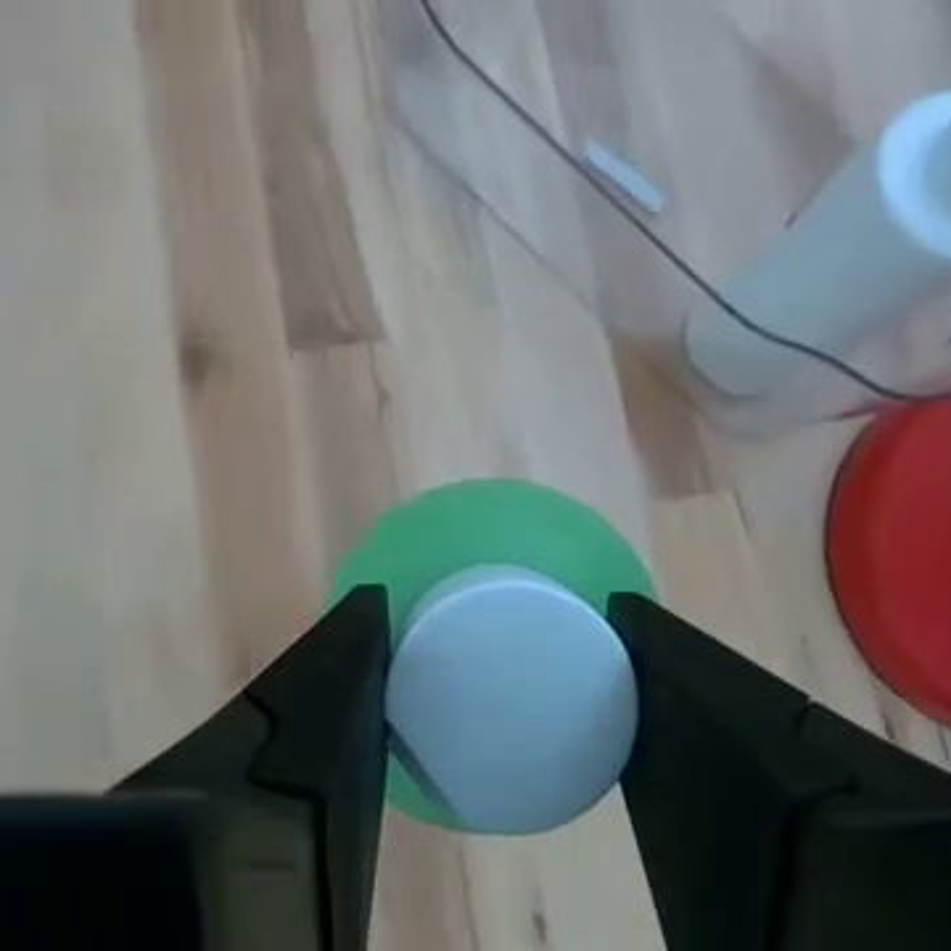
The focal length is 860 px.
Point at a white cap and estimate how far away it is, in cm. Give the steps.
Pixel: (511, 688)
Edges: (418, 607), (603, 792)
Apparent size = √((603 − 418)² + (792 − 607)²) = 262 px
Actual size ≈ 2.7 cm
Depth = focal length × actual size / apparent size = 860 × 2.7 / 262 = 8.9 cm
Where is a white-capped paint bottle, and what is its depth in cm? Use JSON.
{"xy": [933, 210], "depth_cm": 21.9}
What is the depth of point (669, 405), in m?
0.356
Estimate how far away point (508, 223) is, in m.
0.365
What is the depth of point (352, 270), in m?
0.355
